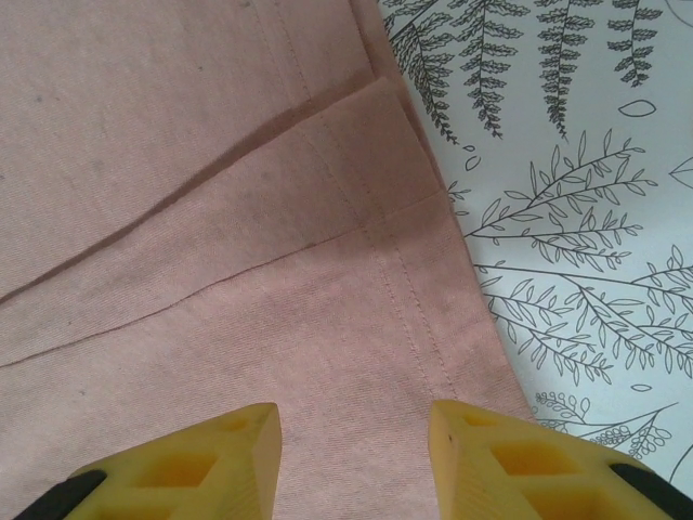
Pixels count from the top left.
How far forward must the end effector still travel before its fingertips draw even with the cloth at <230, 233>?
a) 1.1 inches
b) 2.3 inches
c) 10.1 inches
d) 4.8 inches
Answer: b) 2.3 inches
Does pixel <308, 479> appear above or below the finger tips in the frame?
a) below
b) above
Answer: a) below
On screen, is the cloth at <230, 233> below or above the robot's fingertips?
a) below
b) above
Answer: b) above
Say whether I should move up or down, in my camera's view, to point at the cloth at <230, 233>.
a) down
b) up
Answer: b) up
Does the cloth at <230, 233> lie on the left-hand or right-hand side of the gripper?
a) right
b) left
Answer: b) left
